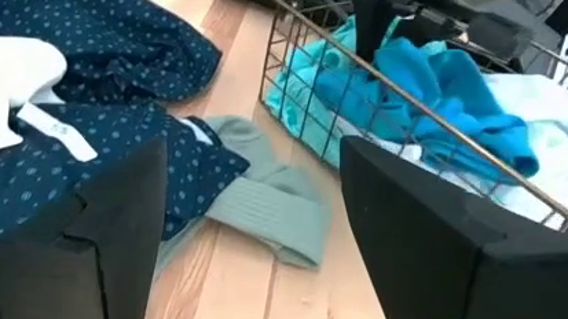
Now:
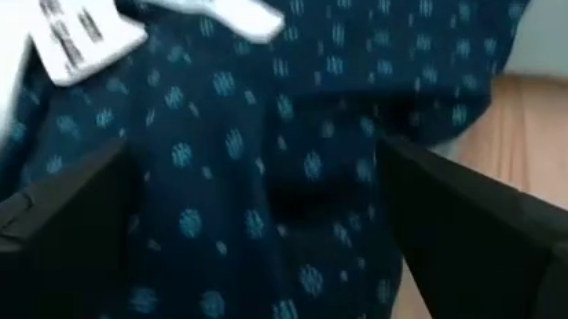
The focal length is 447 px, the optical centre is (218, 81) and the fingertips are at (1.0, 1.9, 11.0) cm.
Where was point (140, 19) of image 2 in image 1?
[19, 133]
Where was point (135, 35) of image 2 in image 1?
[16, 140]
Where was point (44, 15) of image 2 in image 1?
out of view
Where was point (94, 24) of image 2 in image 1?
out of view
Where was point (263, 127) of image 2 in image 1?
[65, 189]
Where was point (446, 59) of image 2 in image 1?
[171, 196]
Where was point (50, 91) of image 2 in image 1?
out of view
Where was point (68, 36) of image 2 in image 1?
out of view
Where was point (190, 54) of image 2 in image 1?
[45, 155]
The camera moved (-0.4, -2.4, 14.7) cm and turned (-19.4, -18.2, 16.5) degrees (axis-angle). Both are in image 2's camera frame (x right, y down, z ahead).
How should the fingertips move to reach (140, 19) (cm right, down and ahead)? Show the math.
Match in image 1: (19, 133)
Lens distortion: small, but the point shifts too little to triangulate reliably
Estimated depth ≈ 17.1 cm
Right of the camera = (x - centre x) * depth / focal length = (140 - 218) * 17.1 / 447 = -3.0 cm
Down from the camera = (y - centre y) * depth / focal length = (19 - 81) * 17.1 / 447 = -2.4 cm
Offset = (right, down, depth) - fingertips = (-3.0, -2.4, 17.1) - (1.0, 1.9, 11.0) = (-4.0, -4.3, 6.1) cm
Would closing now pinch that exact spot? no
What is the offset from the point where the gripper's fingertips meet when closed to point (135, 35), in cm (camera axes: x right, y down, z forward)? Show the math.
Match in image 1: (16, 140)
Lens distortion: small
Corrected for the turn = (16, 140) rotated by (19.4, 18.2, -16.5) degrees = (171, 21)
Shift in x = 171 - 135 = 36 px
Pixels from centre = 171 - 218 = -47 px
Depth = (focal length * move right - pixels from centre * move ahead) / shift = (447 * (-0.4) - (-47) * 14.7) / 36 = (-178.8 - (-690.9)) / 36 = 512.1 / 36 = 14.2 cm
Right of the camera = (x - centre x) * depth / focal length = (135 - 218) * 14.2 / 447 = -2.6 cm
Down from the camera = (y - centre y) * depth / focal length = (35 - 81) * 14.2 / 447 = -1.5 cm
Offset = (right, down, depth) - fingertips = (-2.6, -1.5, 14.2) - (1.0, 1.9, 11.0) = (-3.6, -3.4, 3.2) cm
Would closing now pinch that exact spot? no
